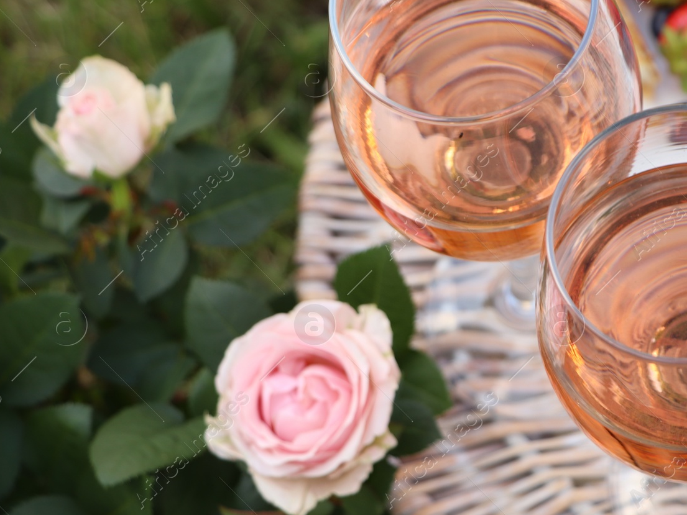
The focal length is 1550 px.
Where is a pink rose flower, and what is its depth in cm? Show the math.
Location: (309, 401)
Opposite edges: (275, 505), (343, 304)
Apparent size = sqrt((343 - 275)^2 + (505 - 304)^2) = 212 px
True size: about 5.7 cm
Distance = focal length * true size / apparent size = 1550 * 5.7 / 212 = 41.7 cm
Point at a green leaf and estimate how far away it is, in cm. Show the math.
Location: (222, 194)
Opposite edges: (153, 179), (288, 207)
Apparent size = sqrt((288 - 153)^2 + (207 - 179)^2) = 138 px
True size: about 4.4 cm
Distance = focal length * true size / apparent size = 1550 * 4.4 / 138 = 49.4 cm
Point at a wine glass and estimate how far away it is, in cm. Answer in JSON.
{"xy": [472, 64], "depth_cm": 43.8}
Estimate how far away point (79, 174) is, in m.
0.471
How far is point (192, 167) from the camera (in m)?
0.497
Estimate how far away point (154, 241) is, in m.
0.495
